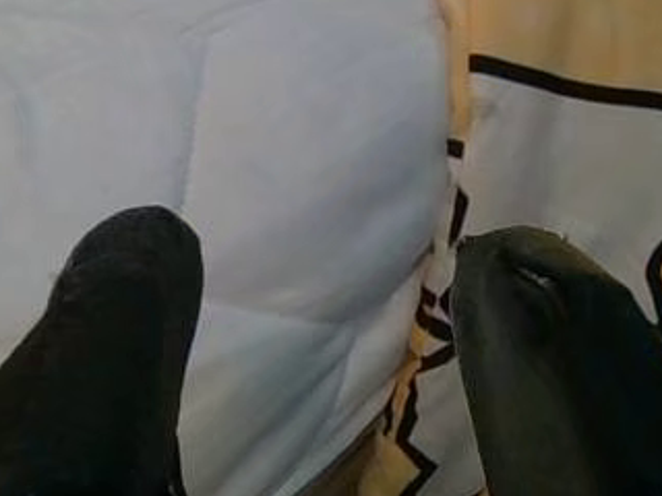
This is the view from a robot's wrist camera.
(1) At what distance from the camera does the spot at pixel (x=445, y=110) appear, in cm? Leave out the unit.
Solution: 31.0
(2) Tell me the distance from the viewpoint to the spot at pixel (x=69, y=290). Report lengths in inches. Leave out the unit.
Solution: 3.3
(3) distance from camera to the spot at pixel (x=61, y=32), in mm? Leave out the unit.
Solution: 280
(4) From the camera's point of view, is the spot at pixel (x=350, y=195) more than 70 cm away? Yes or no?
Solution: No
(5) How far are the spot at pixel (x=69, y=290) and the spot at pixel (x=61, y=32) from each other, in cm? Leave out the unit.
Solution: 22.0
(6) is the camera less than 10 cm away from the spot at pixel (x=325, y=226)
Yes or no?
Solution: No
